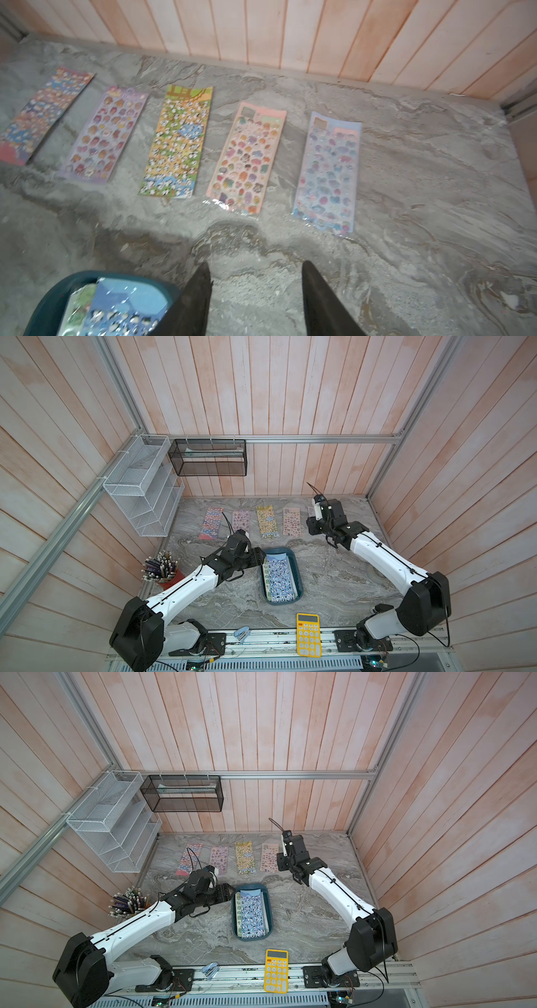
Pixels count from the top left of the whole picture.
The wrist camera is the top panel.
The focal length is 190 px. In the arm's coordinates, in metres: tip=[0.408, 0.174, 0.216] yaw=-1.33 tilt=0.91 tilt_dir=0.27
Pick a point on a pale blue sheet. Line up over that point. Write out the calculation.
Pale blue sheet: pixel (327, 171)
Going straight down, the gripper lands at: (263, 265)
Error right in the picture ≈ 0.110 m
Error up in the picture ≈ 0.137 m
Picture right, in the arm's axes = (cos(yaw), sin(yaw)) = (cos(-1.33), sin(-1.33)) = (0.238, -0.971)
Picture up, in the arm's axes = (-sin(yaw), cos(yaw)) = (0.971, 0.238)
Move = error right · picture right + error up · picture up = 0.110 · (0.238, -0.971) + 0.137 · (0.971, 0.238) = (0.159, -0.074) m
Target = tip + move = (0.408, 0.174) + (0.159, -0.074) = (0.567, 0.100) m
Distance to move = √(0.159² + (-0.074)²) = 0.175 m
Lined up before the move (within 0.02 m)? 0.175 ≥ 0.02, so no
